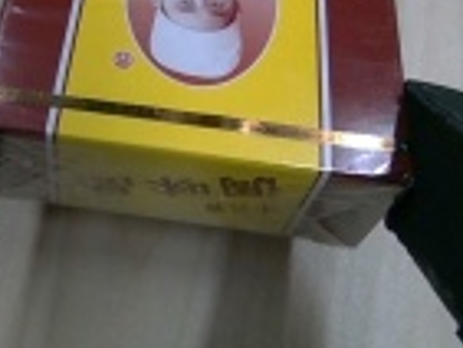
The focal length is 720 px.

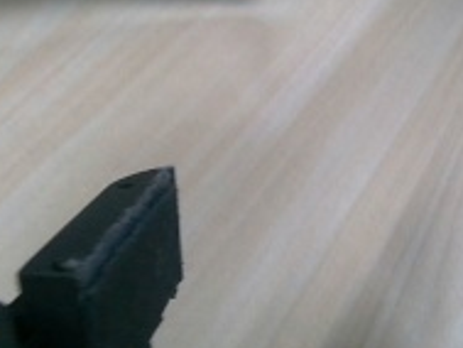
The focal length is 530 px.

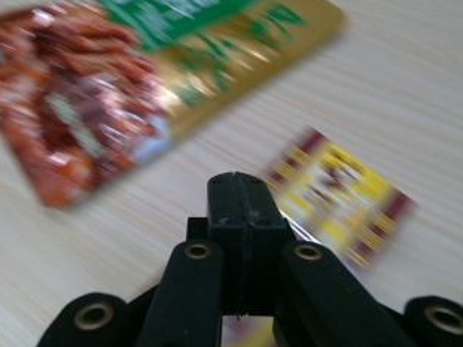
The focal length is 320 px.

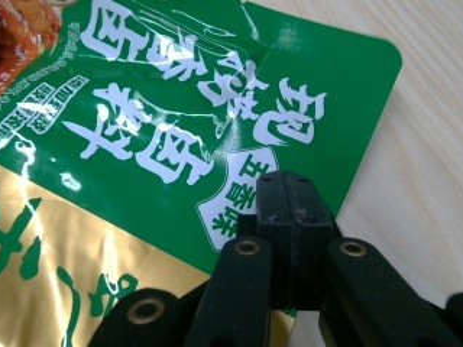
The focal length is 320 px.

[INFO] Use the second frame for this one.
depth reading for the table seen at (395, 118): 17.0 cm
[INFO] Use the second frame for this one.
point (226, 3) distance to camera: 19.4 cm
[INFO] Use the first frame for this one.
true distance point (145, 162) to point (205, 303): 4.7 cm
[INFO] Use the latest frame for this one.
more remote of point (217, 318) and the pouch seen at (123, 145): the pouch seen at (123, 145)
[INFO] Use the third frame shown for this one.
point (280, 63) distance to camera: 21.6 cm
